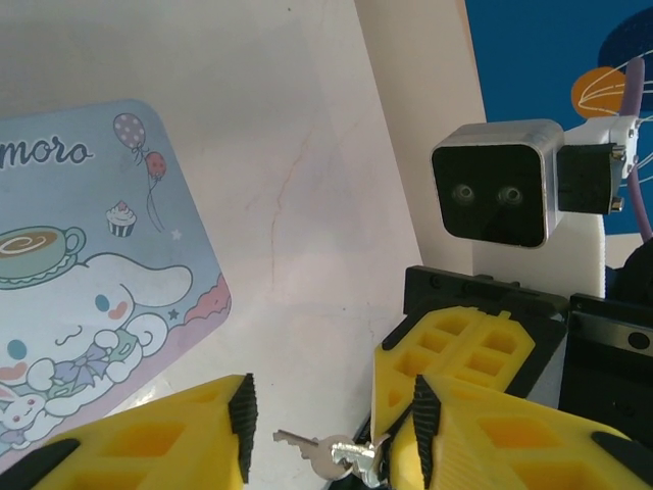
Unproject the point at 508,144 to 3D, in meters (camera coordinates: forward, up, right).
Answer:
(0.136, 0.034, 0.062)

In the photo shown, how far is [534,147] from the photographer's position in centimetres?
13.1

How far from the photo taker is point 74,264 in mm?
171

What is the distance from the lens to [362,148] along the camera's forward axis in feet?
1.727

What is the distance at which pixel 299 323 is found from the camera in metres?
0.402

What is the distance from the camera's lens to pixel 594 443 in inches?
2.37

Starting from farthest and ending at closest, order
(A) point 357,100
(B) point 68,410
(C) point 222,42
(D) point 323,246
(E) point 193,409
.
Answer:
(A) point 357,100
(D) point 323,246
(C) point 222,42
(B) point 68,410
(E) point 193,409

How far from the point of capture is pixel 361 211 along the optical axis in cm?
51.3

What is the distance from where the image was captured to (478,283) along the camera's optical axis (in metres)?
0.166

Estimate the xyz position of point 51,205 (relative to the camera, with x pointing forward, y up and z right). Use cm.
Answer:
(16.5, 1.6, -11.4)

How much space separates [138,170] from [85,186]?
2.7 cm

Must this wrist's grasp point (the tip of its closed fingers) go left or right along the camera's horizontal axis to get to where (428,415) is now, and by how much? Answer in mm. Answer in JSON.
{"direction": "right", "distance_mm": 19}

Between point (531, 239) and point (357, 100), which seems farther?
point (357, 100)

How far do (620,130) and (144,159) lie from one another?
20.4 centimetres

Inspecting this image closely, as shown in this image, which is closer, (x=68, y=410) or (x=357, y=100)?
(x=68, y=410)

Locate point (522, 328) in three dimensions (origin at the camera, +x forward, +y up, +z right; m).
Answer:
(0.132, -0.028, 0.065)

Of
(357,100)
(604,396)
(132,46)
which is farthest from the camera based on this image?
(357,100)

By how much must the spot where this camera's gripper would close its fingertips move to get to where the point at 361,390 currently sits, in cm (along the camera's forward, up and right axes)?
(39.3, -14.2, 4.0)

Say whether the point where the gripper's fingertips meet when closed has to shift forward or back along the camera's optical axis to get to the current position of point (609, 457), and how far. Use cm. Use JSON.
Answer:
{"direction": "back", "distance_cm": 3.7}

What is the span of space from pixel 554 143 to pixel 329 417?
14.79 inches

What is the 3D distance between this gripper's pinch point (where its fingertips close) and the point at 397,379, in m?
0.039

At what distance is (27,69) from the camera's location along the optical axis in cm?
22.5

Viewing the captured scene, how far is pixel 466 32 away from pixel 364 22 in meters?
0.147

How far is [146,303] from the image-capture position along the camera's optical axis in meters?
0.197

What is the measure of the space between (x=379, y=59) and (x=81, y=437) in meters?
0.623

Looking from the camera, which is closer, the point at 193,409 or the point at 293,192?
the point at 193,409

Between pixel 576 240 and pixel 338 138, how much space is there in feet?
1.176
